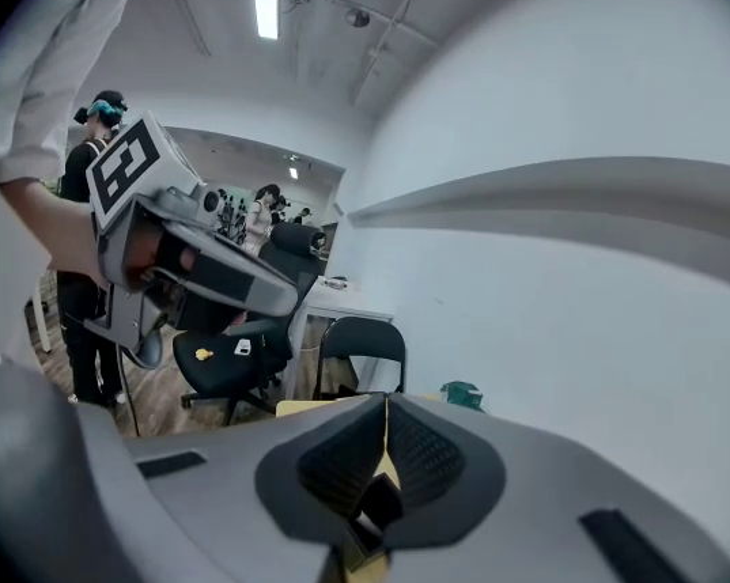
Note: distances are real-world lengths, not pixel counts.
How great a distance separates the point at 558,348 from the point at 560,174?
46.8cm

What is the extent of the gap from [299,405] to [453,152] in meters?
1.063

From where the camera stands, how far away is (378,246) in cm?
178.8

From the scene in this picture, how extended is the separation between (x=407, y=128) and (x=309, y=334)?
2148mm

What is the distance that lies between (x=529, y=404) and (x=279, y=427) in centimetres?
66.7

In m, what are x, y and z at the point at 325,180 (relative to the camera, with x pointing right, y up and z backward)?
(-0.967, 2.620, -4.516)

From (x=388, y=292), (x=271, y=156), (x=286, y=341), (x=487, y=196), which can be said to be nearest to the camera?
(x=487, y=196)

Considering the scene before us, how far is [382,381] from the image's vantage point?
1264mm

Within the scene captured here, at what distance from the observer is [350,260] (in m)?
2.616

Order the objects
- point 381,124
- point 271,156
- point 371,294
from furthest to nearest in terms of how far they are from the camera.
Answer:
point 271,156 > point 381,124 > point 371,294

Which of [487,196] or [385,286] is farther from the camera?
[385,286]

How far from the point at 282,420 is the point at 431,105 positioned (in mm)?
1616

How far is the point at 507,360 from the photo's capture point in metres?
0.531

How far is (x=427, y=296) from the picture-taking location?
3.280 feet

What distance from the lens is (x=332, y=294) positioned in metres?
1.409

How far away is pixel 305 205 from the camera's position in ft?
15.115

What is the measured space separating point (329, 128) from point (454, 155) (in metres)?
2.616

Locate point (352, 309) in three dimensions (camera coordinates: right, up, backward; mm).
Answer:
(-74, -106, -1227)

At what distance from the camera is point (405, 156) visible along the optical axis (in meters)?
1.220

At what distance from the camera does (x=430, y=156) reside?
0.908m

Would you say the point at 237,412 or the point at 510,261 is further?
the point at 237,412

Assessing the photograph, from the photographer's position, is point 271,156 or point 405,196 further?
point 271,156

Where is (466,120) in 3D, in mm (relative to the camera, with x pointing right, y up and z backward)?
(414, 740, -663)
